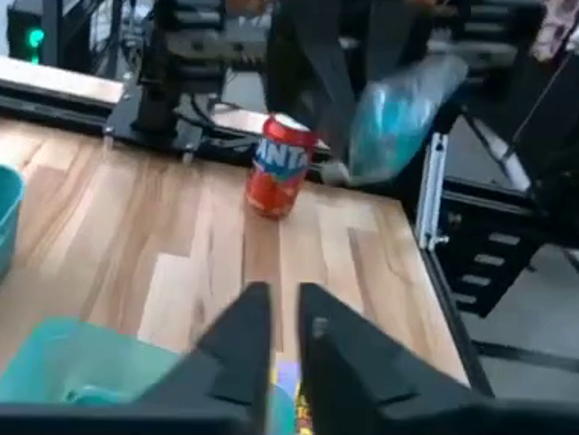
**Depth to the point at <136, 278>, please.**
It's about 18.6 inches away.

**The point at <17, 118> farther than the point at <61, 393> by?**
I'd say 11.0 inches.

**State how much farther from the camera the point at <406, 258> is than the point at <5, 174>.**
8.0 inches.

